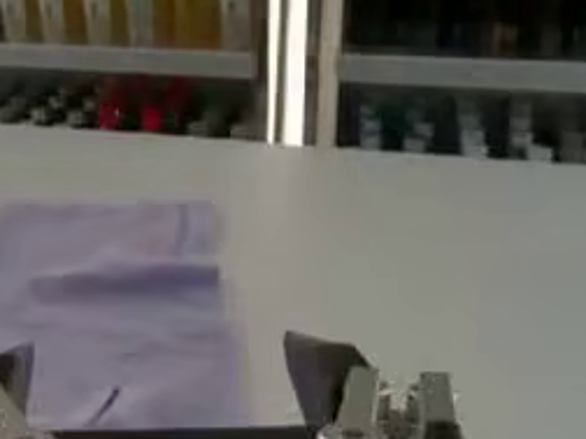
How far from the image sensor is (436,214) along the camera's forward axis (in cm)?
52.6

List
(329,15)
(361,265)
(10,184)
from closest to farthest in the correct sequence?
(361,265) < (10,184) < (329,15)

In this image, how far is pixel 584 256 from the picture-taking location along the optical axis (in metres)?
0.485

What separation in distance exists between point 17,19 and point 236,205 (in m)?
0.802

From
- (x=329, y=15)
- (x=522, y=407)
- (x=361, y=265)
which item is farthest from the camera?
(x=329, y=15)

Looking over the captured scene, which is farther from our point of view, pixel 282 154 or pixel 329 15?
pixel 329 15

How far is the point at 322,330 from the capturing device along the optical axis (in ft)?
1.349

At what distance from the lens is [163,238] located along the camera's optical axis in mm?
491

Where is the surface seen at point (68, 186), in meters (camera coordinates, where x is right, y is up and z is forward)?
(-0.165, 0.024, 0.549)

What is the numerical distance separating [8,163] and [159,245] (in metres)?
0.183

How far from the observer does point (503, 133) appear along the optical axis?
1.221 metres

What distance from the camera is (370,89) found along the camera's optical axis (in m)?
1.280

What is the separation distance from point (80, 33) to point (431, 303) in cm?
89.4

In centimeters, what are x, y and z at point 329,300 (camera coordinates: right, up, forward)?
(1.7, -4.4, 43.5)

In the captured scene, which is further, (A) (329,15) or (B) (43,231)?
(A) (329,15)

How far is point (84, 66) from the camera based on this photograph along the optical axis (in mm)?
1158

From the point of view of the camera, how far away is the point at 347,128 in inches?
49.74

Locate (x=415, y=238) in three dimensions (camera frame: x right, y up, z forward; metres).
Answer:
(0.072, -0.011, 0.498)

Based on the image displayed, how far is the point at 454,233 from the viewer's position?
1.658 ft

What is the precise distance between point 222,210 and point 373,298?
0.135 meters

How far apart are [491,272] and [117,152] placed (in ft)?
0.977

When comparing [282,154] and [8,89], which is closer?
[282,154]

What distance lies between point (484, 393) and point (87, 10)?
0.945m
